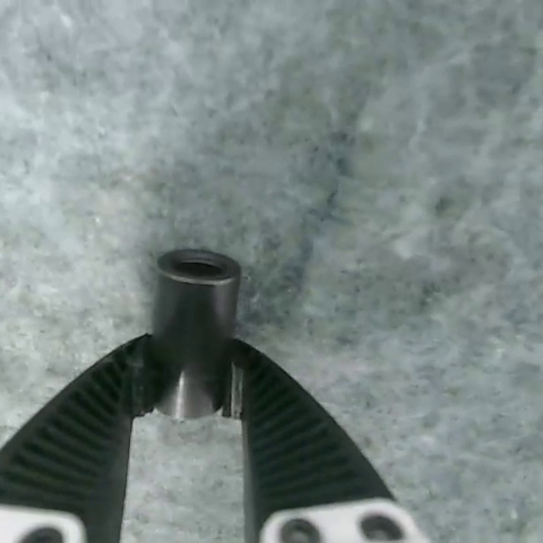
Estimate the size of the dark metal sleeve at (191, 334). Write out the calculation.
Actual size ≈ 3.8 cm
Endpoints: (184, 417), (200, 251)
Apparent size = √((200 − 184)² + (417 − 251)²) = 167 px
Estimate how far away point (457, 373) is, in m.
0.13
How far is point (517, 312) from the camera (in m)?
0.12
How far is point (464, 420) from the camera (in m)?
0.13
